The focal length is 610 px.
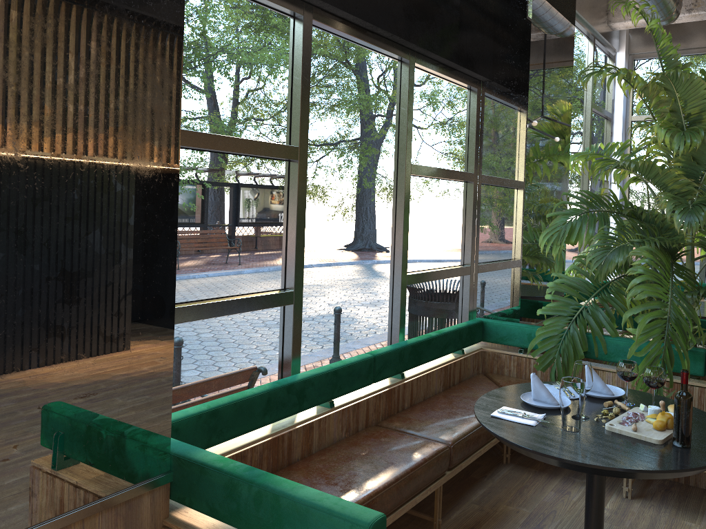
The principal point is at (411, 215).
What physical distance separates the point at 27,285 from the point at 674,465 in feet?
7.12

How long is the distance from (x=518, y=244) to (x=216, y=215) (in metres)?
2.48

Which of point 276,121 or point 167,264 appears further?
point 276,121

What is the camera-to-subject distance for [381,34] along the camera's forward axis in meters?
3.46

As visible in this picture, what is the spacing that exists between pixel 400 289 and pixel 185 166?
1.70 metres

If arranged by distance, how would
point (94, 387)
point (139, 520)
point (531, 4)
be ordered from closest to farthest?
1. point (94, 387)
2. point (139, 520)
3. point (531, 4)

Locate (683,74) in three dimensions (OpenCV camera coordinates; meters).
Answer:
(1.83, -0.96, 4.13)

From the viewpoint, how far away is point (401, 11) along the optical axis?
3.53 meters

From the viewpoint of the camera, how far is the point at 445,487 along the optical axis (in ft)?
11.9

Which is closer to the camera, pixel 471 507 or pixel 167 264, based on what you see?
pixel 167 264

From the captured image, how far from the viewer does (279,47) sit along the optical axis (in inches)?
114

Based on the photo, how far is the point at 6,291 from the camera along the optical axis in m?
1.53

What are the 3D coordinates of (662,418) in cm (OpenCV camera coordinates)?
(104, 84, 254)

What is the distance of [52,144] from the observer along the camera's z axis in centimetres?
161

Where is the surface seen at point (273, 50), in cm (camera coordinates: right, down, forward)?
(-65, -78, 287)

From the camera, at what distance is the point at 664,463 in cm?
223

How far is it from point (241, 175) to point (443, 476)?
177cm

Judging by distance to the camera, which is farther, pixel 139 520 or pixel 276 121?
pixel 276 121

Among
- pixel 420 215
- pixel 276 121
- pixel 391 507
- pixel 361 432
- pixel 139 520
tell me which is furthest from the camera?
pixel 420 215

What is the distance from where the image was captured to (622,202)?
8.15 meters

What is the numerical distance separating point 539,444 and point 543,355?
1.73 m

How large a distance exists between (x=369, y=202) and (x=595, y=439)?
1784 mm

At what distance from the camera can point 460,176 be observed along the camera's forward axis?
174 inches
